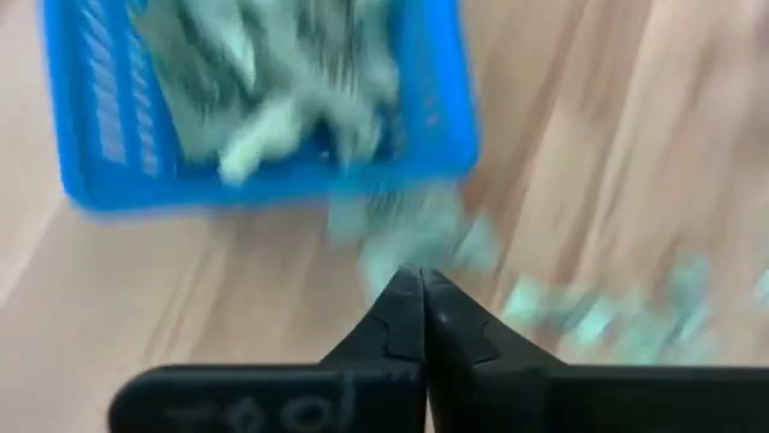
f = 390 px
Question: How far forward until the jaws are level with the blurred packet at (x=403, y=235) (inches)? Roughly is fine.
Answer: 3 in

